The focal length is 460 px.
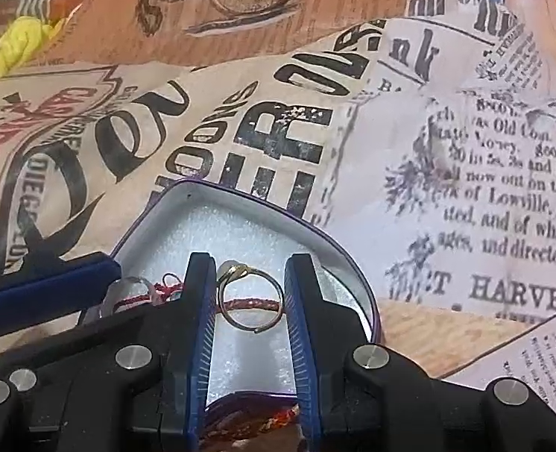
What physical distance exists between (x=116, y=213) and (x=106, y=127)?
0.268 feet

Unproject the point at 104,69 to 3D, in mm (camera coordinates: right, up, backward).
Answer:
(-172, 152, -415)

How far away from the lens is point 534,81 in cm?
26.8

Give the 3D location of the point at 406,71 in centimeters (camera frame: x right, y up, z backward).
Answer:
(7.8, 8.9, -25.5)

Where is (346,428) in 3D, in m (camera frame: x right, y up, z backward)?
(0.012, -0.035, -0.073)

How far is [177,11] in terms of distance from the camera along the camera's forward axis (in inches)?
16.66

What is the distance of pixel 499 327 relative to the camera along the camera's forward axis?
15.4cm

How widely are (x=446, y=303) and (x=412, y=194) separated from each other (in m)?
0.049

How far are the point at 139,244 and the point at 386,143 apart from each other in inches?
4.51

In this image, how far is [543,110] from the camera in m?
0.198

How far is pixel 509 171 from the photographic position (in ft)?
0.598

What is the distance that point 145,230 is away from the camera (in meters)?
0.169

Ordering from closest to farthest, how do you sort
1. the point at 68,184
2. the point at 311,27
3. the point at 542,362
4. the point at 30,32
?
the point at 542,362 → the point at 68,184 → the point at 311,27 → the point at 30,32

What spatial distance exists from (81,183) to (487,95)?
0.226 m

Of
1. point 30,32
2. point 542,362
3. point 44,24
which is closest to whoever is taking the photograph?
point 542,362

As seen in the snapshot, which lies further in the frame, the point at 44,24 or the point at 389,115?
the point at 44,24

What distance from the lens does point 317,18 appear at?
36.0 cm

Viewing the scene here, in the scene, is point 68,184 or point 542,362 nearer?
point 542,362

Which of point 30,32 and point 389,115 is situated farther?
point 30,32

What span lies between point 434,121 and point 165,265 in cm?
13.4

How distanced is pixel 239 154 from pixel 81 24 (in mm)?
395

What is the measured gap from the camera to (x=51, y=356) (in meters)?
0.107

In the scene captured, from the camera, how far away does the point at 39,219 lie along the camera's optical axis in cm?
23.9
